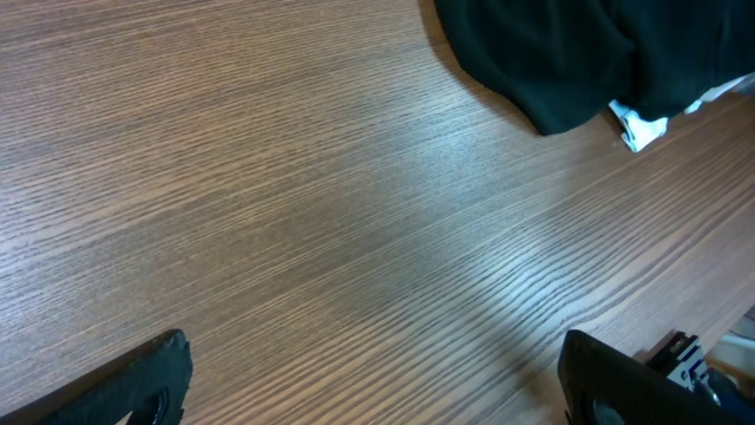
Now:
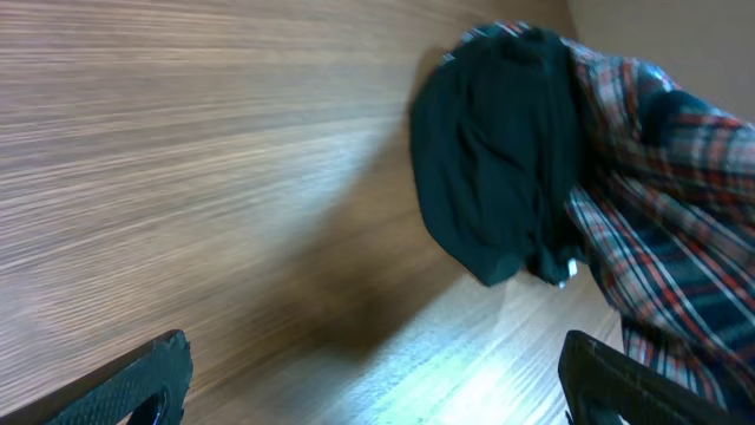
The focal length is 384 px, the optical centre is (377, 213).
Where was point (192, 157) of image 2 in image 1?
out of view
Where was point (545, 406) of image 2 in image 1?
[593, 296]
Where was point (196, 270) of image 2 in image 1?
[123, 96]
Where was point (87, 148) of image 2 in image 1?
out of view
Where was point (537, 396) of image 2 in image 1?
[582, 283]
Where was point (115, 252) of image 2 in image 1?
[23, 67]
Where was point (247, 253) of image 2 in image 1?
[184, 81]
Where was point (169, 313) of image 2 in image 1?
[95, 139]
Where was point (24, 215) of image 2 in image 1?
out of view
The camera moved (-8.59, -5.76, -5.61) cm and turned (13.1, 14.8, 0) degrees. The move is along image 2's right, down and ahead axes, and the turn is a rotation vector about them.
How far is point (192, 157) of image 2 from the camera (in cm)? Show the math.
Match in image 1: out of view, so can't triangulate
Estimated depth ≈ 25.2 cm
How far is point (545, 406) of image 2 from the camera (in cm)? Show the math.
Match in image 1: (593, 296)
Lens distortion: small
Without the rotation = (593, 296) rotated by (-13.1, -14.8, 0) degrees = (487, 380)
Disparity in x = 487 - 545 = -58 px
Pixels from centre = 487 - 377 = 110 px
Depth = (focal length · move right - pixels from centre · move ahead) / disparity = (384 · (-8.59) - 110 · (-5.61)) / (-58) = (-3298.56 - (-617.1)) / (-58) = -2681.46 / (-58) = 46.2 cm
